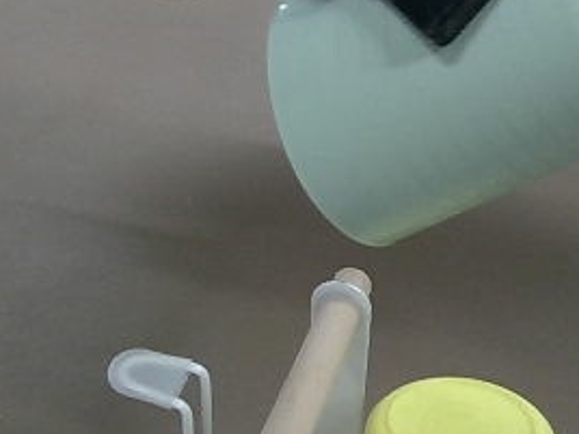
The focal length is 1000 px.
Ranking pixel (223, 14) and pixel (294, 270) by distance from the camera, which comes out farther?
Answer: pixel (223, 14)
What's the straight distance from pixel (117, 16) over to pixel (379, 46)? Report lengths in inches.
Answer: about 28.9 inches
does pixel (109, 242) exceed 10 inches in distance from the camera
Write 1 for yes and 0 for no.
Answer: 1
